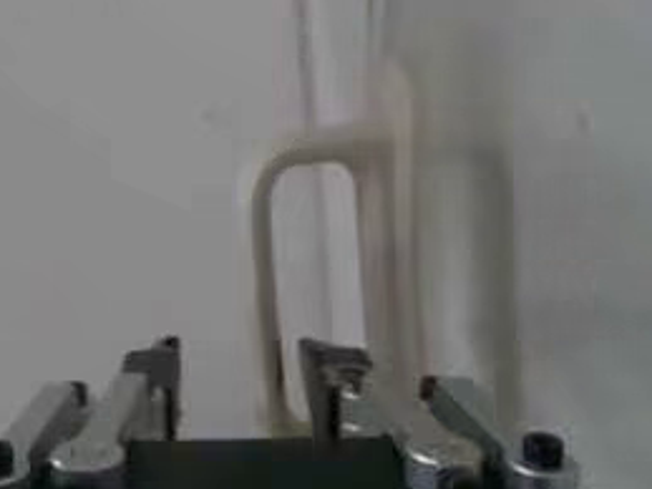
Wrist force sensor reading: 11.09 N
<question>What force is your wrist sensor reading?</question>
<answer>11.09 N</answer>
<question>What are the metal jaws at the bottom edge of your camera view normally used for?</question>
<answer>Gripping and holding objects</answer>
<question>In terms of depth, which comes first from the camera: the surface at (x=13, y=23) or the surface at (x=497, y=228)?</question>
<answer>Out of the surface at (x=13, y=23) and the surface at (x=497, y=228), closest to the camera is the surface at (x=497, y=228).</answer>
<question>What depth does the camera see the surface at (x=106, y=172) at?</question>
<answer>The distance between the lens and the surface at (x=106, y=172) is 0.539 metres.</answer>
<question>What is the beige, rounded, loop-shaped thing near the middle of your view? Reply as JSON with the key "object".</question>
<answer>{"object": "handle"}</answer>
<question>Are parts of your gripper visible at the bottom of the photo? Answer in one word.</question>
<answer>Yes</answer>
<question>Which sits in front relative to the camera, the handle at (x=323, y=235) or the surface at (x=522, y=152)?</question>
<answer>Looking at the handle at (x=323, y=235) and the surface at (x=522, y=152), what sits nearer the lens is the surface at (x=522, y=152).</answer>
